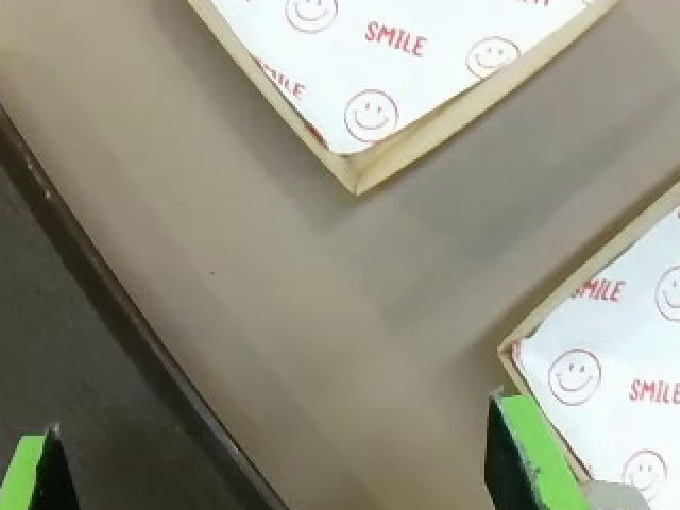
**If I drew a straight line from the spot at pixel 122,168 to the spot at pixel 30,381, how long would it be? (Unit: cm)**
about 8.0 cm

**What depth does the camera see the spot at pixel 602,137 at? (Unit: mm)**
about 251 mm

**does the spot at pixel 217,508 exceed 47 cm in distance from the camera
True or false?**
false

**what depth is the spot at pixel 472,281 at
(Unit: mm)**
about 249 mm

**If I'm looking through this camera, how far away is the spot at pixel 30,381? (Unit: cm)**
about 24.6 cm

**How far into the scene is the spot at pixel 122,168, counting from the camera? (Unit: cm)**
about 25.4 cm

